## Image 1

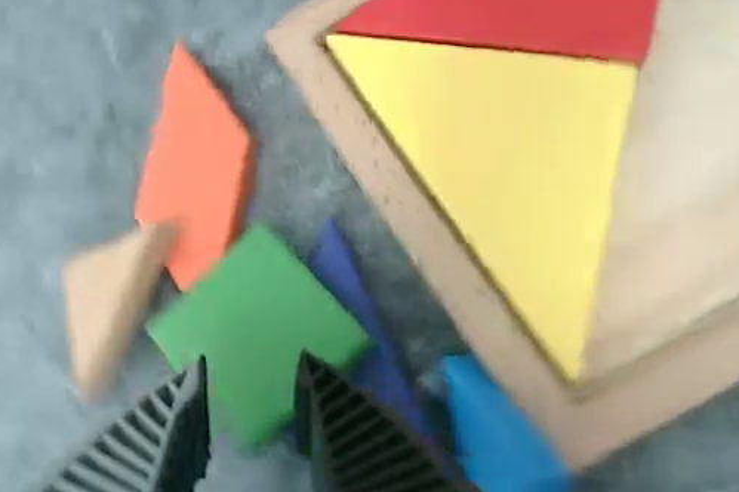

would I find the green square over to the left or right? left
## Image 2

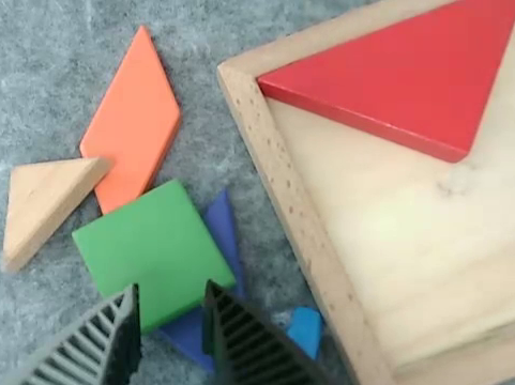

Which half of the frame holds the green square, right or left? left
